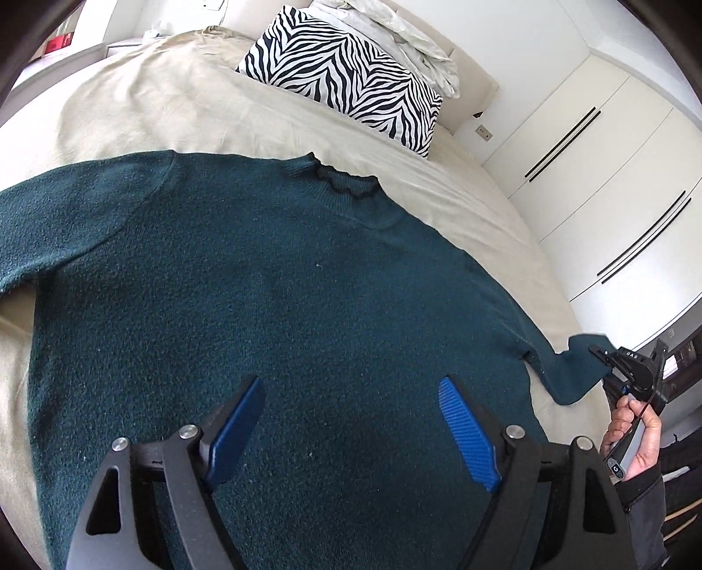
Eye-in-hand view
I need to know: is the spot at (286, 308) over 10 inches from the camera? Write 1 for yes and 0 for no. 0
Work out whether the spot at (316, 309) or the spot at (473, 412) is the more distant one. the spot at (316, 309)
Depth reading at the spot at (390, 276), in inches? 10.0 inches
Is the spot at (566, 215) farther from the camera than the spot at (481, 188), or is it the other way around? the spot at (566, 215)
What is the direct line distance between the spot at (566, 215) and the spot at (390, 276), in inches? 78.2 inches
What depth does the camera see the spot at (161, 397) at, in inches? 4.3 inches
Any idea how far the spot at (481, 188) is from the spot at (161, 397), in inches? 41.9 inches
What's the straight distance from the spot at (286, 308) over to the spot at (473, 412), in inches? 5.3 inches
